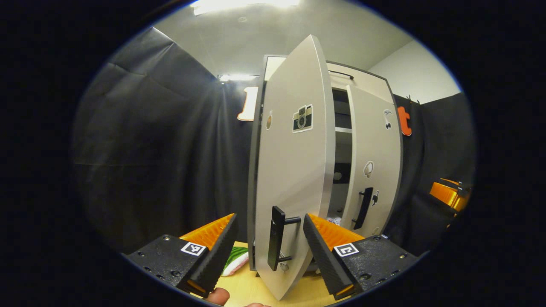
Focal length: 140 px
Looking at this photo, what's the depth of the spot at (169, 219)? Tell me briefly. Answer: Estimated at 457 millimeters.
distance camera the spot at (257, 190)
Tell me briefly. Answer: Roughly 352 millimeters.
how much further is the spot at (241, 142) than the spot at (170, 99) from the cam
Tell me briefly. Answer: Approximately 460 millimeters.
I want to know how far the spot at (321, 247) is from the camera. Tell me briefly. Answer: Close to 72 millimeters.
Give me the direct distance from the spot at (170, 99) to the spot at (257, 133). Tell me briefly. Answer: ~476 millimeters
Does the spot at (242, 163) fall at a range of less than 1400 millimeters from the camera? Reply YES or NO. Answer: YES
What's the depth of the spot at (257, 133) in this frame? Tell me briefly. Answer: Maybe 359 millimeters.
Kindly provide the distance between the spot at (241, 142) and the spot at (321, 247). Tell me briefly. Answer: Around 872 millimeters, point to point.
